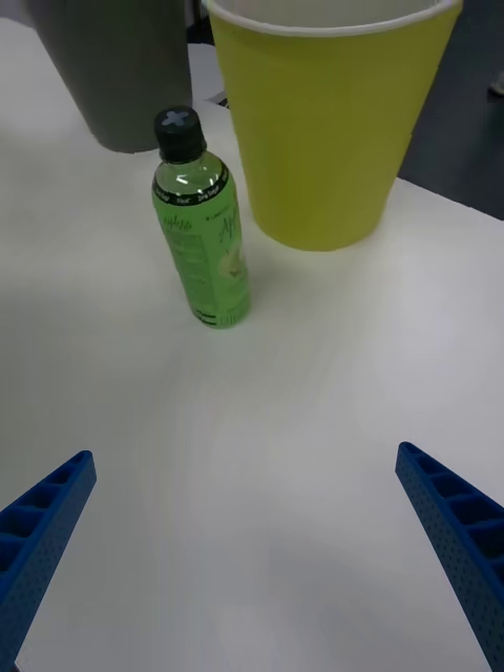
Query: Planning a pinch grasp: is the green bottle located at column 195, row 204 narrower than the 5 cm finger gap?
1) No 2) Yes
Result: 1
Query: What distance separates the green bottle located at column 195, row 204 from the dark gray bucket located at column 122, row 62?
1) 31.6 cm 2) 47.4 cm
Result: 1
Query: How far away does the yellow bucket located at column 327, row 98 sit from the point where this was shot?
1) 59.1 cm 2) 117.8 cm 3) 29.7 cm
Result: 3
